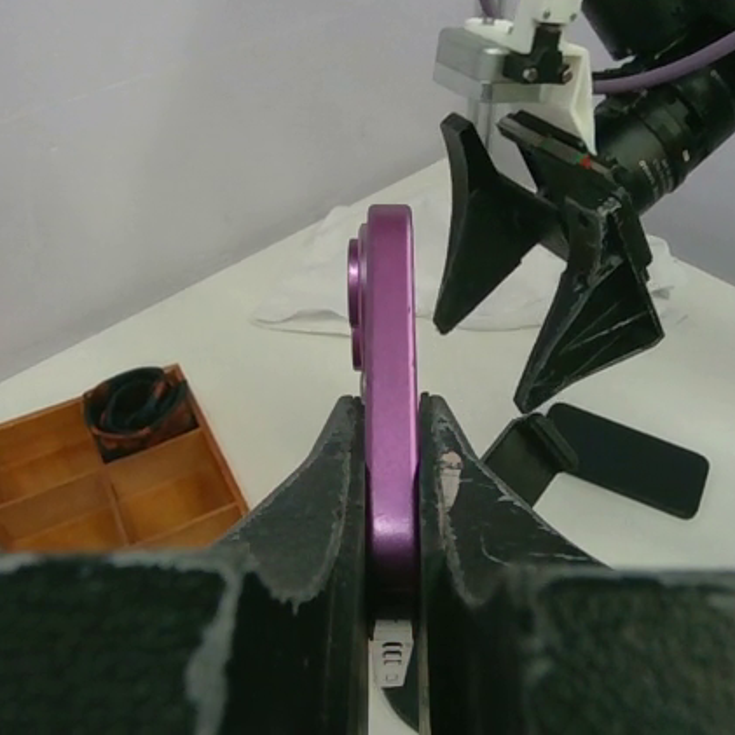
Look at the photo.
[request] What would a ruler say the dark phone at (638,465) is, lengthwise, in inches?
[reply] 4.9 in.
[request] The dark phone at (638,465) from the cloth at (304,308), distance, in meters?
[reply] 0.373 m.
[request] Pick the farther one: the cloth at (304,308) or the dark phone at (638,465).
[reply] The cloth.
